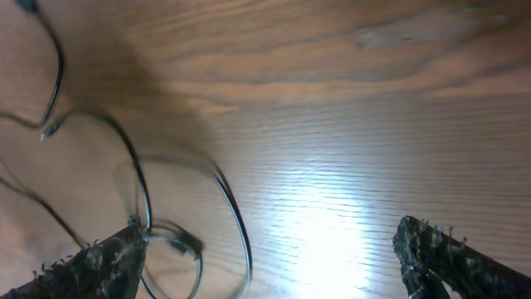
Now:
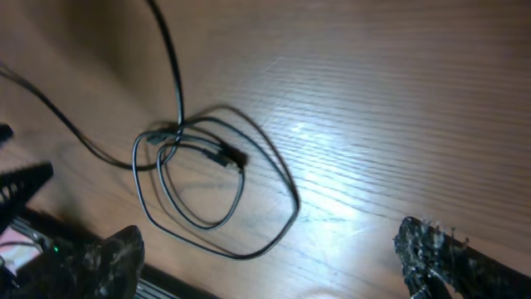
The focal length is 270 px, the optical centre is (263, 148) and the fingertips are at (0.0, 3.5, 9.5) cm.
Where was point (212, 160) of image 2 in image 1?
[176, 248]
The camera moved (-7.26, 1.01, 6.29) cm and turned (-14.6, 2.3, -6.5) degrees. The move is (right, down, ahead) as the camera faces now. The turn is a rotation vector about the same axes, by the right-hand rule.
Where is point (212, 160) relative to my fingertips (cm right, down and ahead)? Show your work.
Match in image 1: (176, 248)
Lens distortion: small
With the camera's turn undone = (176, 248) rotated by (14.6, -2.3, 6.5) degrees = (162, 166)
Parallax in x = 162 − 212 = -50 px
Pixels from centre = 162 − 263 = -101 px
Depth = (focal length × move right − pixels from centre × move ahead) ÷ parallax = (270 × (-7.26) − (-101) × 6.29) ÷ (-50) = (-1960.2 − (-635.29)) ÷ (-50) = -1324.91 ÷ (-50) = 26.5 cm
Right of the camera = (x − centre x) × depth ÷ focal length = (212 − 263) × 26.5 ÷ 270 = -5.0 cm
Down from the camera = (y − centre y) × depth ÷ focal length = (160 − 148) × 26.5 ÷ 270 = 1.2 cm
From the fingertips = (right, down, depth) − fingertips = (-5.0, 1.2, 26.5) − (0.0, 3.5, 9.5) = (-5.0, -2.3, 17.0) cm
Would the fingertips close on that exact spot? no
